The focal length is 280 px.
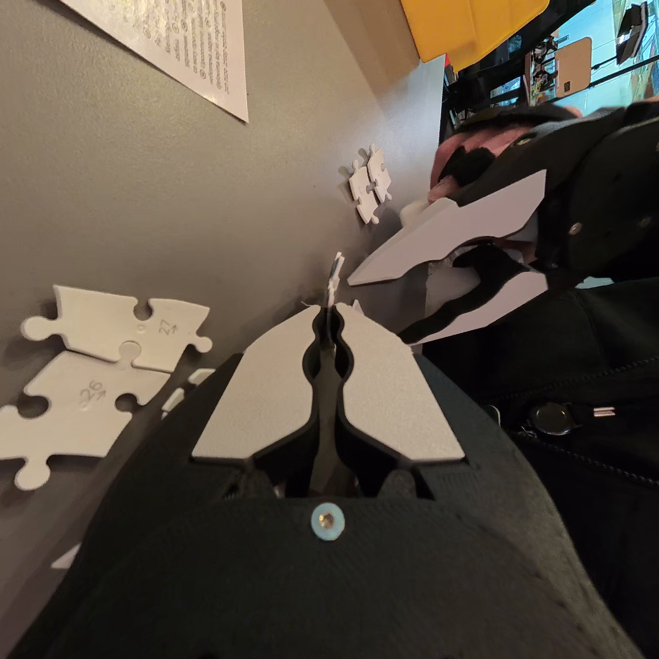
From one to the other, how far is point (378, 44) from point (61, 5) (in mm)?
222

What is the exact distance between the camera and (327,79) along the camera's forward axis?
16.5 centimetres

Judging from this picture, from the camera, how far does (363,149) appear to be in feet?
0.64

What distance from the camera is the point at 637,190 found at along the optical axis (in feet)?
0.44

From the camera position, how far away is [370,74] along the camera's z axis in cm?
20.4

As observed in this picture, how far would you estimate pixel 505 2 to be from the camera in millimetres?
228

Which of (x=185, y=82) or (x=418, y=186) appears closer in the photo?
(x=185, y=82)

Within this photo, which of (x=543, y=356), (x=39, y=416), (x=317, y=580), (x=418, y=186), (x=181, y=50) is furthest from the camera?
(x=418, y=186)

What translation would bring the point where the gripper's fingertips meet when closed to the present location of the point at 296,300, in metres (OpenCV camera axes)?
(-0.017, -0.005, 0.000)

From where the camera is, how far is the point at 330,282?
13.2 centimetres

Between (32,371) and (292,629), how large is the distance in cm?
8.3

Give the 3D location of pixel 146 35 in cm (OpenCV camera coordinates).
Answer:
(-6.0, -9.6, 9.0)

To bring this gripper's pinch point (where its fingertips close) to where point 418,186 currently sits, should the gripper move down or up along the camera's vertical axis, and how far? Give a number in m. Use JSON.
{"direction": "up", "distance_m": 0.132}

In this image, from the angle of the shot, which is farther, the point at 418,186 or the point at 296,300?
the point at 418,186

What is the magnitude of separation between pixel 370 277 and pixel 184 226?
0.09m

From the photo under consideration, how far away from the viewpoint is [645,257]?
276 millimetres

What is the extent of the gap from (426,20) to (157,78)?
0.29 m

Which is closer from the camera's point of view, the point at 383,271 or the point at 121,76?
the point at 121,76

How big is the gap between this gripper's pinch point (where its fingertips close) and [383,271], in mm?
36

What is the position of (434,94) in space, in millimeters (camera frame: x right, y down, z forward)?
(119, -269, 316)

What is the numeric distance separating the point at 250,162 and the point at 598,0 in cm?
601.0

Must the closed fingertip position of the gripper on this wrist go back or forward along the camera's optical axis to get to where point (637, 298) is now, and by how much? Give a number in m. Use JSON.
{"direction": "forward", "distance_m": 0.124}

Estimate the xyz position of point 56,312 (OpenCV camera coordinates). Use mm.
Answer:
(-72, -5, 73)

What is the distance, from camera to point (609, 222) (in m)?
0.14

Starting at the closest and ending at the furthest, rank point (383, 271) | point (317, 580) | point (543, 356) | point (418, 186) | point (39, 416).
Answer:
point (317, 580) < point (39, 416) < point (383, 271) < point (543, 356) < point (418, 186)

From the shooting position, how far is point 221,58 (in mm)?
112

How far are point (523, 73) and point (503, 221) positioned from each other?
2937mm
